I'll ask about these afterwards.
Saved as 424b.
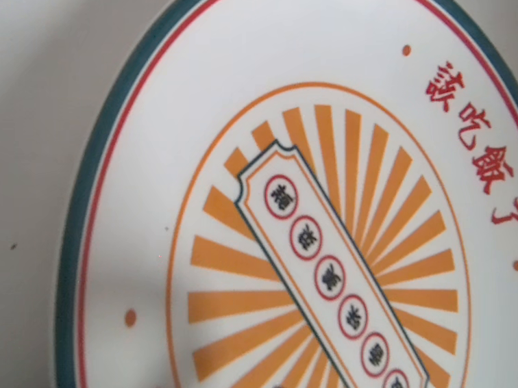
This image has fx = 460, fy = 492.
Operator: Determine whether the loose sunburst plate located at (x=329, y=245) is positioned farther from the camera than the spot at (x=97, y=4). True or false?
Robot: true
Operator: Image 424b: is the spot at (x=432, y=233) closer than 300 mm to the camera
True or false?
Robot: true
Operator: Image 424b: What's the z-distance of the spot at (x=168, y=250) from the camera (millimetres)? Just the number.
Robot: 106
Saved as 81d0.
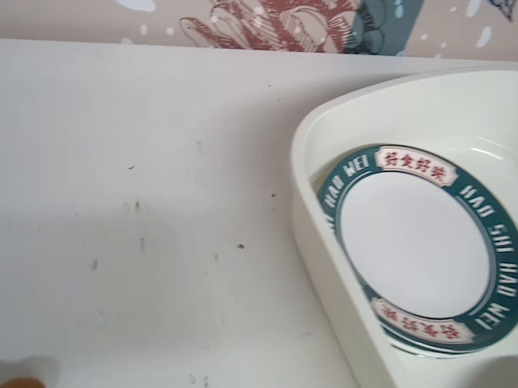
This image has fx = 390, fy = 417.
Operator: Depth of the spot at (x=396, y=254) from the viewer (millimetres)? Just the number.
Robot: 337
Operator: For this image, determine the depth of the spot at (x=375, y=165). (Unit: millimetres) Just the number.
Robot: 374
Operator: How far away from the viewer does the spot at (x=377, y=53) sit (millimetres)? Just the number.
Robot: 553
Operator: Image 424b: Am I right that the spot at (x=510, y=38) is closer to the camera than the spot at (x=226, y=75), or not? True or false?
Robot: false
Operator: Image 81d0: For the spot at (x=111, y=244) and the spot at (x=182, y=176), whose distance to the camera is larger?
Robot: spot at (x=182, y=176)
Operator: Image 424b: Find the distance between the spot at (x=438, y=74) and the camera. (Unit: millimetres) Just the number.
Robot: 167
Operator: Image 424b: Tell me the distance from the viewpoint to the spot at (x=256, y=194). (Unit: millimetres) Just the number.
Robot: 124
